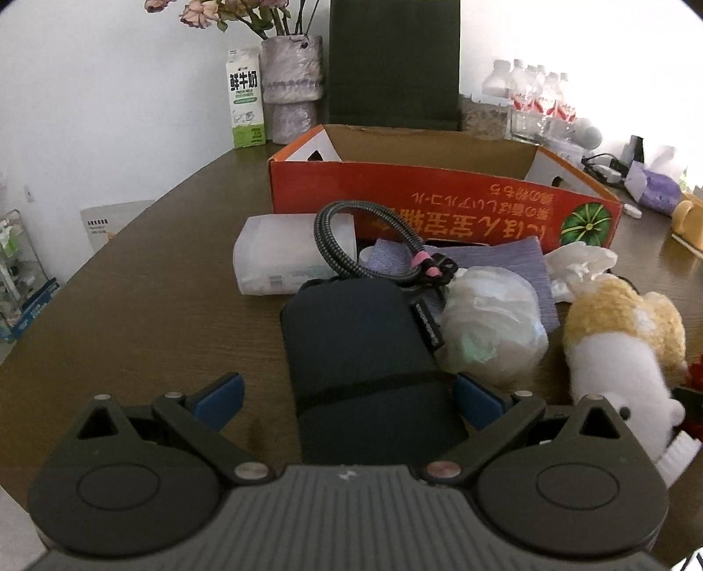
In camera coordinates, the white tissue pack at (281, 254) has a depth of 215 mm.
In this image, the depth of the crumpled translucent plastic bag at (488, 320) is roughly 141 mm.
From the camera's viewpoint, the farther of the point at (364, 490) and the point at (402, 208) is the point at (402, 208).
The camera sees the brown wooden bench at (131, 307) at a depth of 234 mm.
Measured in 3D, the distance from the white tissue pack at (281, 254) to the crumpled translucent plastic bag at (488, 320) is 137 mm.
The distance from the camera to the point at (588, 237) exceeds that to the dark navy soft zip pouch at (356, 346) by 104 mm.
